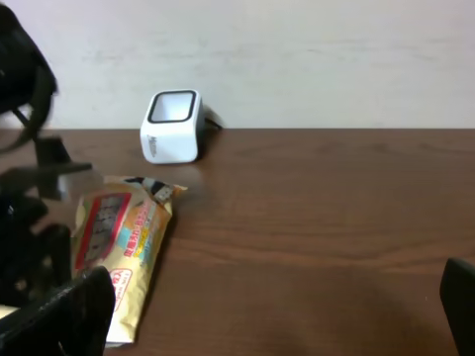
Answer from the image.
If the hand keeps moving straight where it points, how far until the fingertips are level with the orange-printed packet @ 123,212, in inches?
8.3
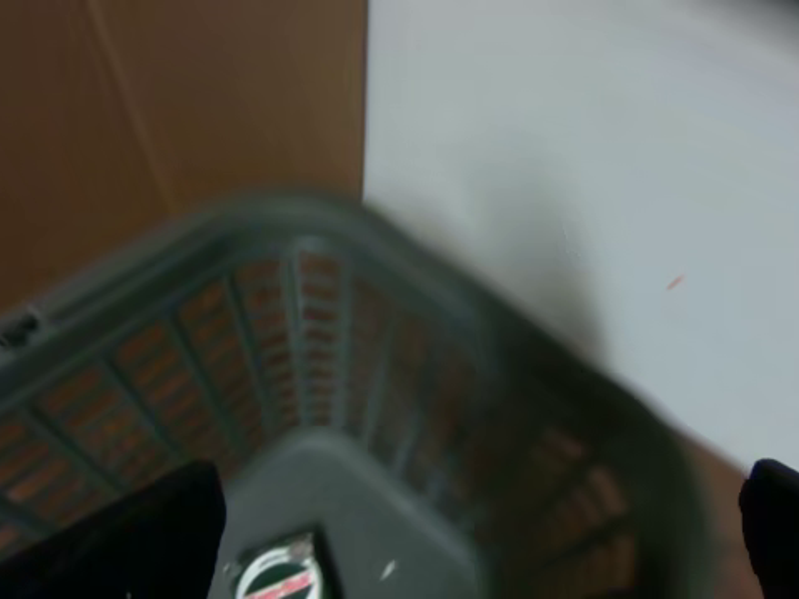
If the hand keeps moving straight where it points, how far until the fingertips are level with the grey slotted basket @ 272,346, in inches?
9.0
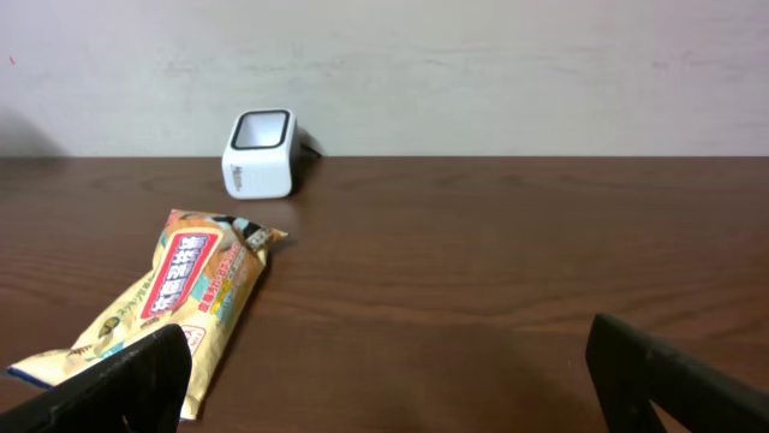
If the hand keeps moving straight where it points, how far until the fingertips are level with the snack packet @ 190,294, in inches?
6.9
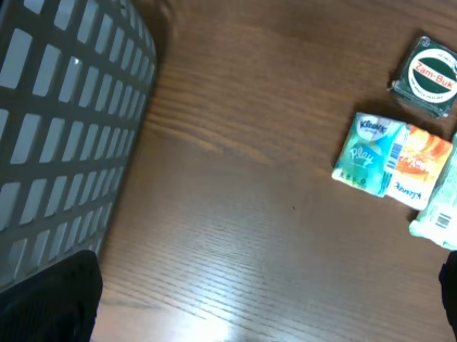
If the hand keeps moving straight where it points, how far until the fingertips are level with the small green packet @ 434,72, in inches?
11.3
